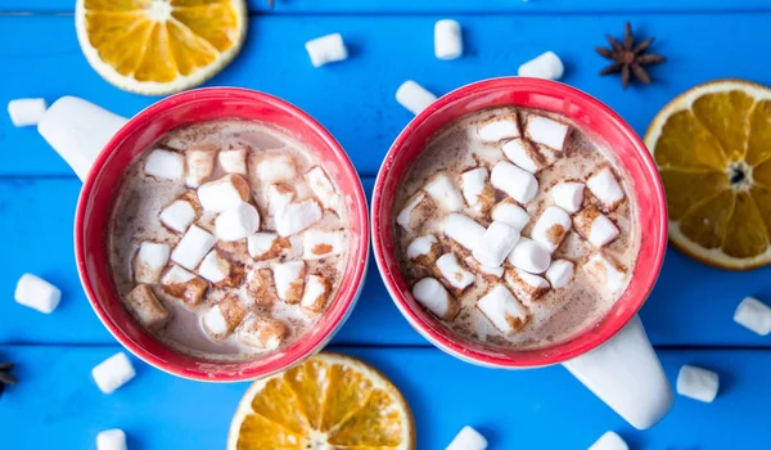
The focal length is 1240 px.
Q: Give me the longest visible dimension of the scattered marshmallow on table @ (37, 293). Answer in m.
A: 0.016 meters.
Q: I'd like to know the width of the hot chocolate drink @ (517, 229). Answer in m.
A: 0.080 meters.
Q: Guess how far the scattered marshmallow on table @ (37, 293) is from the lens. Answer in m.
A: 0.450 meters.
